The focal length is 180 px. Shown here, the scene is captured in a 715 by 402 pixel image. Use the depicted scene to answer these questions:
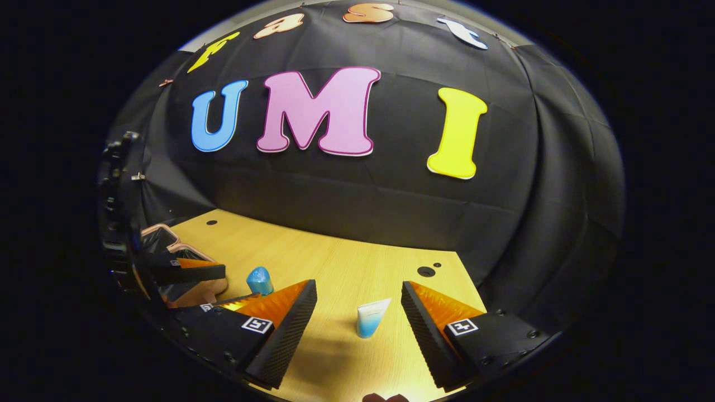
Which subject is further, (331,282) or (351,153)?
(351,153)

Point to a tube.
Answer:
(371,318)

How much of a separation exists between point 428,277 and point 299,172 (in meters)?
0.529

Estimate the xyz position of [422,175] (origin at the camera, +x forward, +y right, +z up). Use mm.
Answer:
(497, 186, 99)

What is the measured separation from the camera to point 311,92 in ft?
1.384

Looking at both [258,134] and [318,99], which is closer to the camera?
[318,99]

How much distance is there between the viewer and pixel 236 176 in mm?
568

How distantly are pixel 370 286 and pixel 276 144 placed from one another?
54.5 centimetres

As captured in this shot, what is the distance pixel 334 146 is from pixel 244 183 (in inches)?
15.55

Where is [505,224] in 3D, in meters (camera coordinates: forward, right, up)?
(0.519, 0.571, -0.086)

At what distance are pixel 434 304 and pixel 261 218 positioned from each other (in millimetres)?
711

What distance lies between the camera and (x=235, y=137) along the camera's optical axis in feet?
1.619

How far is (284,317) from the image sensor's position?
8.1 centimetres

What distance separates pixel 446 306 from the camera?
92mm

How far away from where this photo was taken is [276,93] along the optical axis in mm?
424

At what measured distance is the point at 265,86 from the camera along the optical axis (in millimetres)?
411

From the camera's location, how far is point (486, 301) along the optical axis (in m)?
0.545

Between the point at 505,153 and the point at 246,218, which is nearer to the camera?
the point at 505,153
